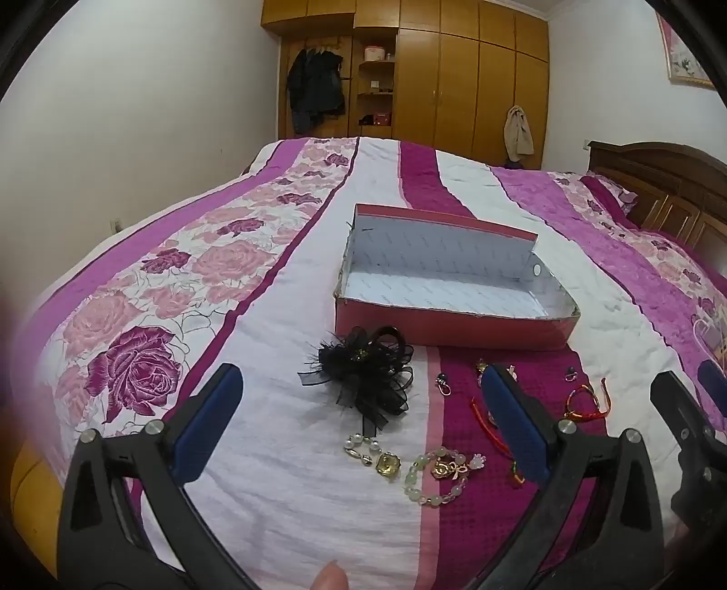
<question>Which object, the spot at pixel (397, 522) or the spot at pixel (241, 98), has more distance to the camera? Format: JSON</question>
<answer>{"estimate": "spot at pixel (241, 98)"}</answer>
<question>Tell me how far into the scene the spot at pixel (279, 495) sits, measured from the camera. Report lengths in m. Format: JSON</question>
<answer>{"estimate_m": 0.138}</answer>
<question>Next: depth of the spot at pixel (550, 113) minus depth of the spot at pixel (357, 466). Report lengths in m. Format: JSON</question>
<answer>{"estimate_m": 1.692}</answer>
